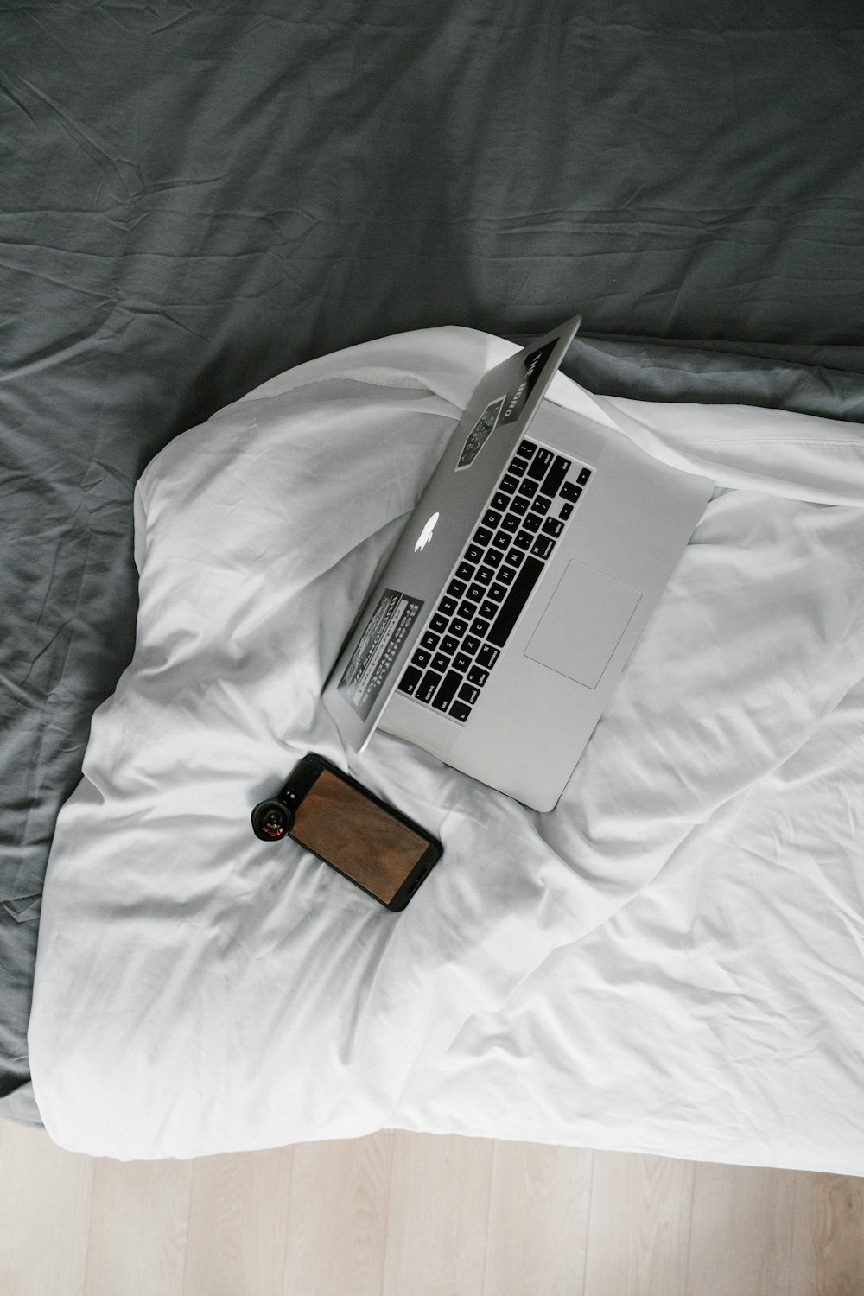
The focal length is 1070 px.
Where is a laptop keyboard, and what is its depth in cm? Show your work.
Location: (493, 580)
Opposite edges: (431, 707), (558, 455)
Span in pixels = √((558 − 431)² + (707 − 455)²) = 282 px
True span ≈ 25.5 cm
Distance from the camera = focal length × true span ÷ span in pixels = 1070 × 25.5 ÷ 282 = 96.8 cm
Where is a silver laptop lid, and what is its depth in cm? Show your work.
Location: (439, 533)
Opposite edges: (339, 727), (571, 319)
Span in pixels = √((571 − 339)² + (727 − 319)²) = 469 px
True span ≈ 39.7 cm
Distance from the camera = focal length × true span ÷ span in pixels = 1070 × 39.7 ÷ 469 = 90.6 cm
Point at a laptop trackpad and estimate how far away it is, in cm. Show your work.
Location: (583, 624)
Opposite edges: (558, 673), (607, 575)
Span in pixels = √((607 − 558)² + (673 − 575)²) = 110 px
True span ≈ 10.0 cm
Distance from the camera = focal length × true span ÷ span in pixels = 1070 × 10.0 ÷ 110 = 97.3 cm
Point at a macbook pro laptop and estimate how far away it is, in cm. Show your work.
Location: (514, 586)
Opposite edges: (441, 757), (576, 318)
Span in pixels = √((576 − 441)² + (757 − 318)²) = 459 px
True span ≈ 42.0 cm
Distance from the camera = focal length × true span ÷ span in pixels = 1070 × 42.0 ÷ 459 = 97.9 cm
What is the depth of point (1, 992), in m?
0.977
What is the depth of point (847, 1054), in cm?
102.5
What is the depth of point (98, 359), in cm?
104.0
